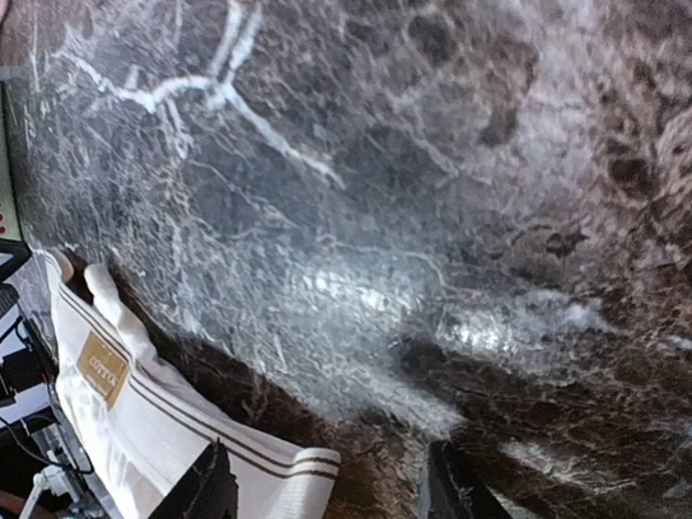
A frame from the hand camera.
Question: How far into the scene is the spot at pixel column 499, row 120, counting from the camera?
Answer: About 68 mm from the camera.

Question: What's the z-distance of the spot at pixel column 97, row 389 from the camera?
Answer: Close to 191 mm.

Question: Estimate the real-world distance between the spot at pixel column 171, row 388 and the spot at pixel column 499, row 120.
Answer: I'd say 153 mm.

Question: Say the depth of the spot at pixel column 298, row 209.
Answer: It's 105 mm away.

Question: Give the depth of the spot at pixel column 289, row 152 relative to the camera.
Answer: That's 101 mm.

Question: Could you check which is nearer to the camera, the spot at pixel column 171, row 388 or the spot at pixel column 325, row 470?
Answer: Should be the spot at pixel column 325, row 470.

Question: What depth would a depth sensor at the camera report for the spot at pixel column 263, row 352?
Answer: The camera is 133 mm from the spot at pixel column 263, row 352.

